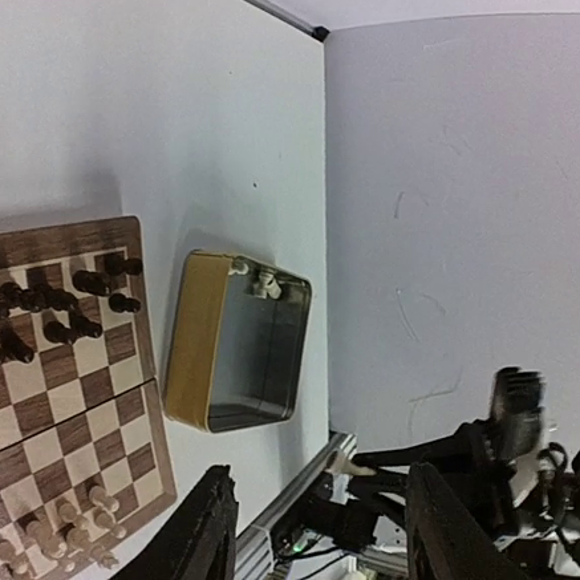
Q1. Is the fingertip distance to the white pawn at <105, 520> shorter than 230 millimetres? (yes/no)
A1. No

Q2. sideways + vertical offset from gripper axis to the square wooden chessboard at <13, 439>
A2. Left 217 millimetres; down 135 millimetres

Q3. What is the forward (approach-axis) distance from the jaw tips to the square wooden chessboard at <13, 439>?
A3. About 105 millimetres

